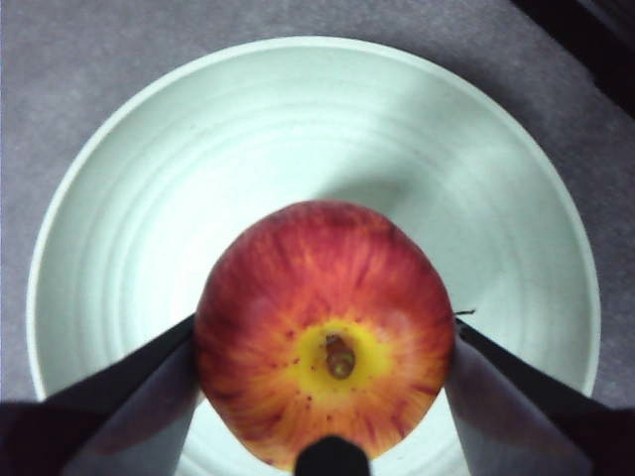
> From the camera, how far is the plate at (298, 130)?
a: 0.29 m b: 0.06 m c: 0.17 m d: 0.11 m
c
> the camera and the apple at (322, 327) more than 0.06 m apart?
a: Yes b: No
a
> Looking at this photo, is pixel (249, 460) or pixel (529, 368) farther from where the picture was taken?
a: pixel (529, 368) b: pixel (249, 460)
b
